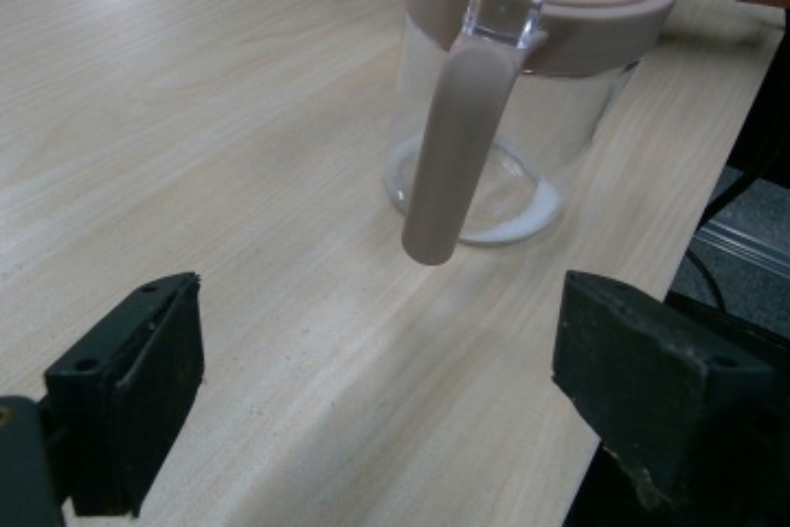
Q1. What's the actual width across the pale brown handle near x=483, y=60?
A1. The pale brown handle near x=483, y=60 measures 1.7 cm across.

